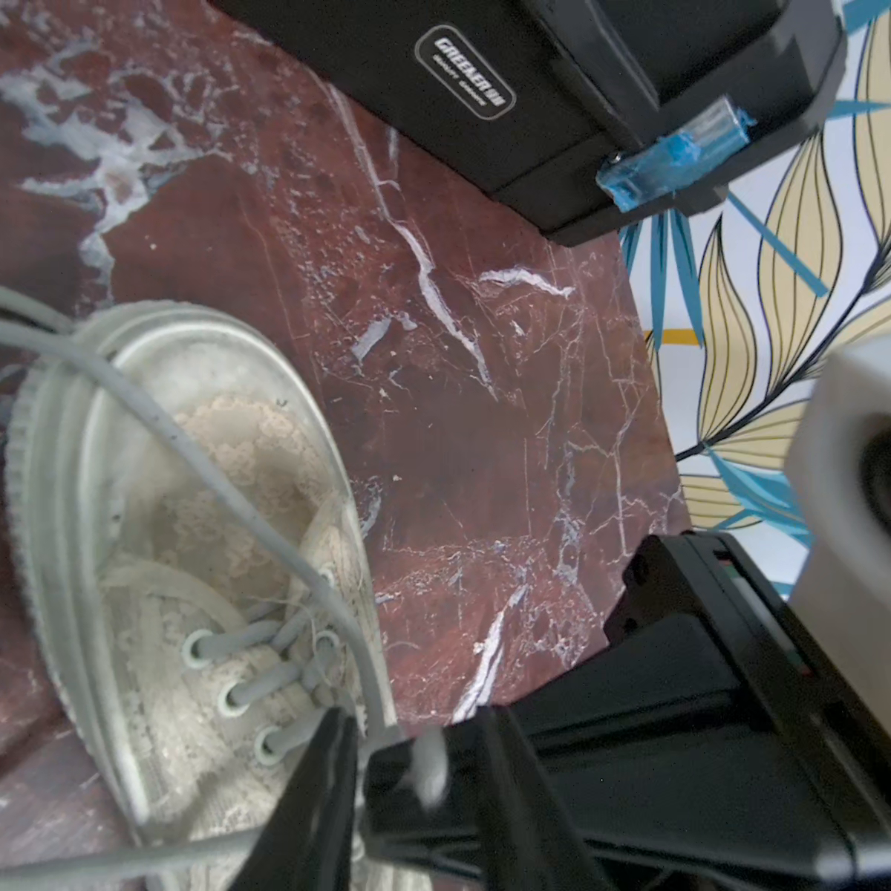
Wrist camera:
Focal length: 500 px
1. Which way — left or right — should the gripper slide to line up with the black toolbox at pixel <527, 87>?
right
2. Toward which side of the photo does the shoe at pixel <200, 663> have to be moved to sit in line with the gripper?
right
3. to bring the black toolbox at pixel <527, 87> to the shoe at pixel <200, 663>, closer to camera or farther from camera?
closer
4. Which direction in the image, down or up, should the shoe at pixel <200, 663> be moved toward the black toolbox at pixel <527, 87>?
up
